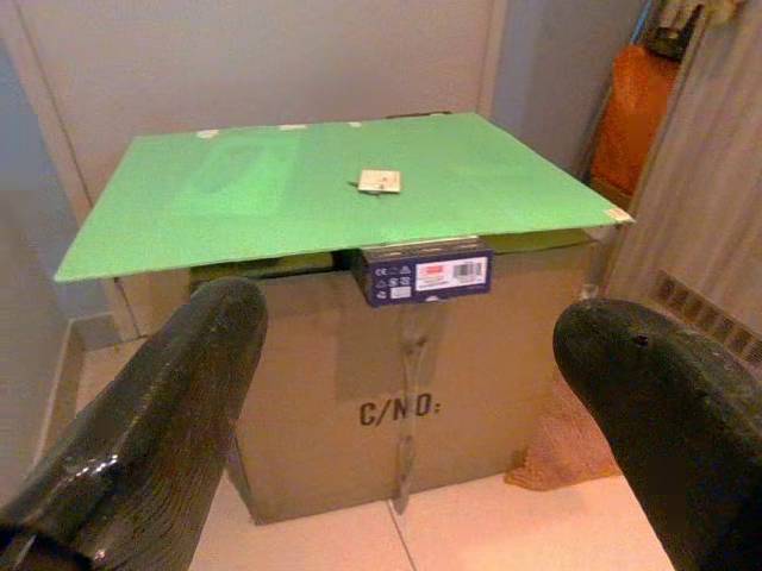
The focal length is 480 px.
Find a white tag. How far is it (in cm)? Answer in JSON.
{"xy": [374, 181], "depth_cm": 59.4}
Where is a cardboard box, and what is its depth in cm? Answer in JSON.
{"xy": [345, 393], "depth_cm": 62.6}
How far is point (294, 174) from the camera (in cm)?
61.9
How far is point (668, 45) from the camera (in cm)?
99.9
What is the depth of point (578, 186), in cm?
61.6
